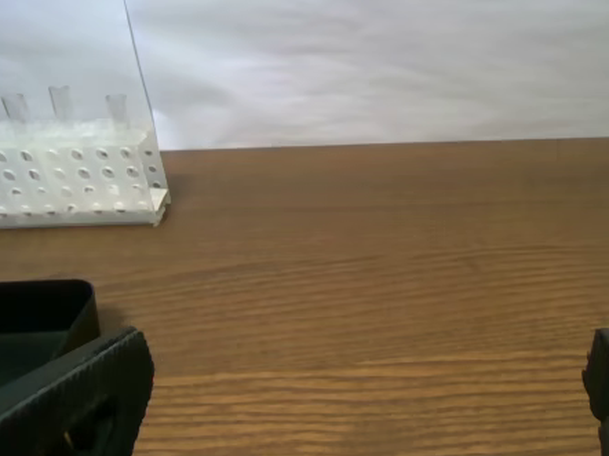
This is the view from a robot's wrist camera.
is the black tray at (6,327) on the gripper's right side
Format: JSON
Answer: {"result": false}
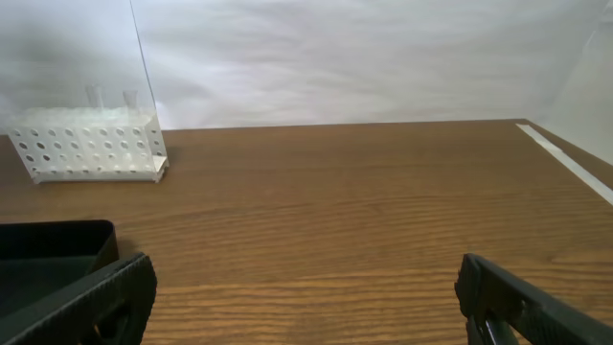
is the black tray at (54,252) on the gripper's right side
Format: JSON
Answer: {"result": false}
